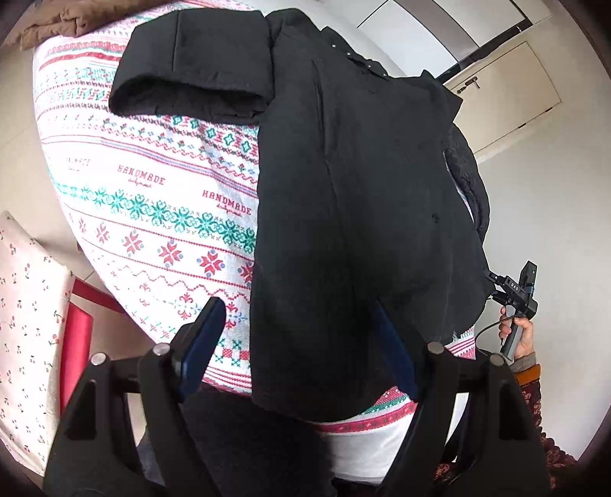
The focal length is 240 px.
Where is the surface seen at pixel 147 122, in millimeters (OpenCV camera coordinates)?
(-118, -94, 131)

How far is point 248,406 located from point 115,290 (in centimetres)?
11.5

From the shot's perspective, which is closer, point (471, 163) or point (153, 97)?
point (153, 97)

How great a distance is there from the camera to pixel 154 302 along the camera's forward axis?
0.117m

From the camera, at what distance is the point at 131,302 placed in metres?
0.119

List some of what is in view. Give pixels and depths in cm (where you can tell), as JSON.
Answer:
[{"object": "patterned bed", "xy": [153, 198], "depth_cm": 12.2}, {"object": "black coat", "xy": [345, 213]}]

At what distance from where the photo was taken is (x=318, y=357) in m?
0.117

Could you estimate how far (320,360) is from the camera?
4.58 inches

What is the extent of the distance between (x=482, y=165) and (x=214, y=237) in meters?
2.809

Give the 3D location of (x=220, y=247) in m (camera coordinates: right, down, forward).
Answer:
(-0.051, -0.001, 0.136)

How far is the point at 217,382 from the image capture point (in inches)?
5.04

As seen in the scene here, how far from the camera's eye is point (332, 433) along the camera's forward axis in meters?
0.139

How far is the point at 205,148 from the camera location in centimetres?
15.2

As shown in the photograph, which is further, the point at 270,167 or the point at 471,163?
the point at 471,163

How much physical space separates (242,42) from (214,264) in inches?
7.98

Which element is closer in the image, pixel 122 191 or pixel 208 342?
pixel 208 342

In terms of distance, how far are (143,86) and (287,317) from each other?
190mm

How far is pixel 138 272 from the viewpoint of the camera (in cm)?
11.4
